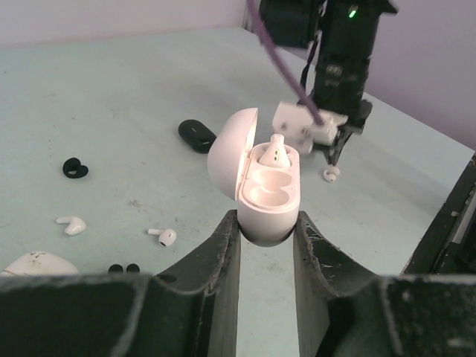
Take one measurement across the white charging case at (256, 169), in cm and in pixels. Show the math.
True span ≈ 5.1 cm
Opposite edges: (228, 120), (292, 230)
Span in pixels = √((292 − 228)² + (230 − 120)²) = 127 px
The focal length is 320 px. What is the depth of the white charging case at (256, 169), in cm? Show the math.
Depth = focal length × true span / span in pixels = 320 × 5.1 / 127 = 12.9 cm
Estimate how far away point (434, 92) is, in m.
0.72
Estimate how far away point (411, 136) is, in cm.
64.9
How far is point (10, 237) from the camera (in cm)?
29.5
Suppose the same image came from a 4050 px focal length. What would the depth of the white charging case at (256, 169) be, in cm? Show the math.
Depth = focal length × true span / span in pixels = 4050 × 5.1 / 127 = 162.6 cm
